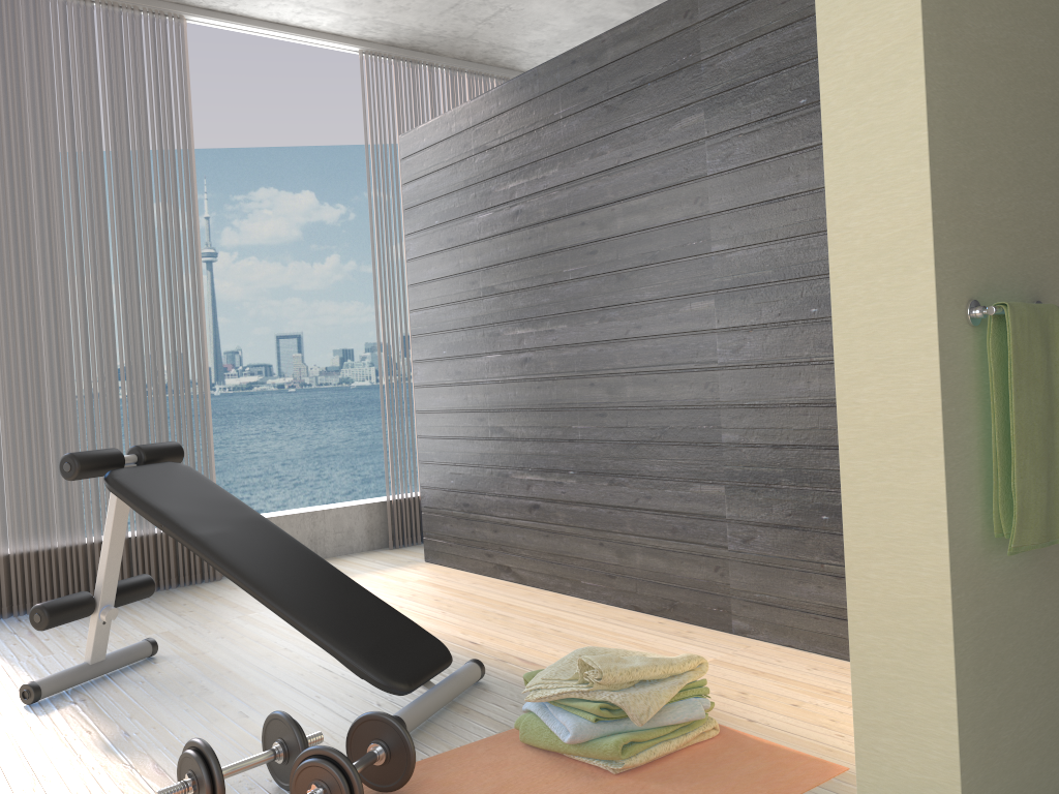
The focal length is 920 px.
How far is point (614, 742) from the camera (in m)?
2.192
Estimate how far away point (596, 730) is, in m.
2.218
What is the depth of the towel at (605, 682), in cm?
225.0
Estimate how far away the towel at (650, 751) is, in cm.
223.9
